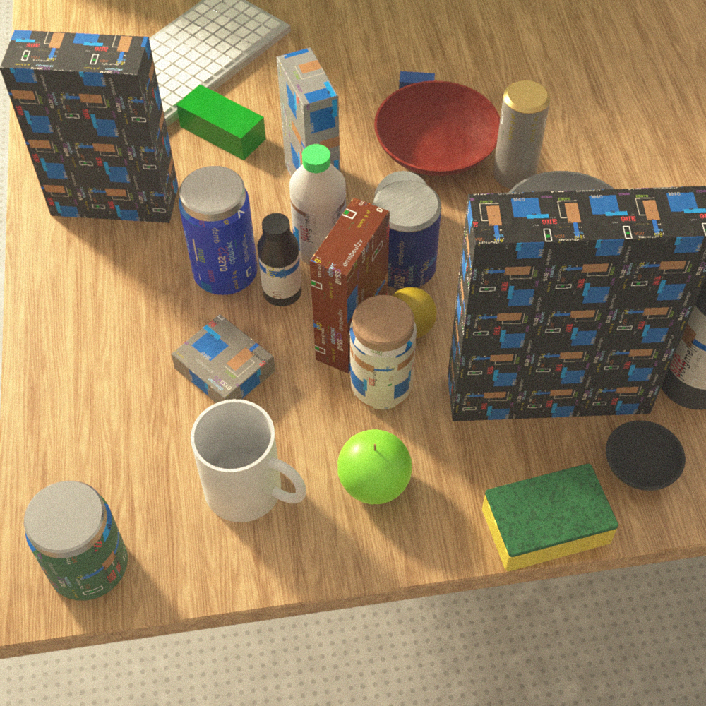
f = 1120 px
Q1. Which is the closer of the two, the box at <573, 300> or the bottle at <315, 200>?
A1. The box

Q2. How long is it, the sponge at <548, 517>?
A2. 4.6 inches

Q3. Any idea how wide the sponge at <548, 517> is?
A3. 3.1 inches

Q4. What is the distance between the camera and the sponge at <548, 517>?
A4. 42.4 inches

